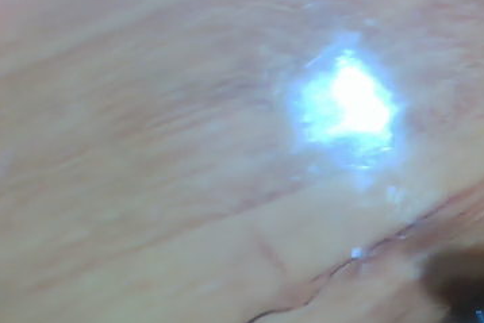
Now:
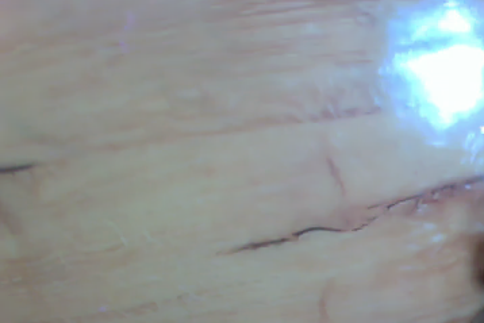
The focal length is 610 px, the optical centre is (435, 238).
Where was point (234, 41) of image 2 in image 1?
[141, 155]
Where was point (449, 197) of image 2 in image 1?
[386, 251]
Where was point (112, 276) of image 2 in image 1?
out of view
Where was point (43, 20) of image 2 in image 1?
out of view
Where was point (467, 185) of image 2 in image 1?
[400, 236]
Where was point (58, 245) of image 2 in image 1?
out of view
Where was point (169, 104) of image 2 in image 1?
[91, 231]
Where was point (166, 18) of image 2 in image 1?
[68, 149]
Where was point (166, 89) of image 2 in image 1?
[85, 217]
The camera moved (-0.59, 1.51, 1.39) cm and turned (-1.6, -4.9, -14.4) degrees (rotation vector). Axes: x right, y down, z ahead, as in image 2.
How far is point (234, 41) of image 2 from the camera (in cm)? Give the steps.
In image 1: (141, 155)
Lens distortion: small
Corrected for the turn = (141, 155) rotated by (1.6, 4.9, 14.4) degrees = (232, 79)
Disparity in y = 79 - 41 = 38 px
Pixels from centre = 79 - 238 = -159 px
Depth = (focal length * move down - pixels from centre * move ahead) / disparity = (610 * 1.51 - (-159) * 1.39) / 38 = (921.1 - (-221.01)) / 38 = 1142.11 / 38 = 30.1 cm
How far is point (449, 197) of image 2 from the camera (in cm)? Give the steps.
In image 1: (386, 251)
Lens distortion: small
Corrected for the turn = (386, 251) rotated by (1.6, 4.9, 14.4) degrees = (438, 228)
Disparity in y = 228 - 197 = 31 px
Pixels from centre = 228 - 238 = -10 px
Depth = (focal length * move down - pixels from centre * move ahead) / disparity = (610 * 1.51 - (-10) * 1.39) / 31 = (921.1 - (-13.9)) / 31 = 935 / 31 = 30.2 cm
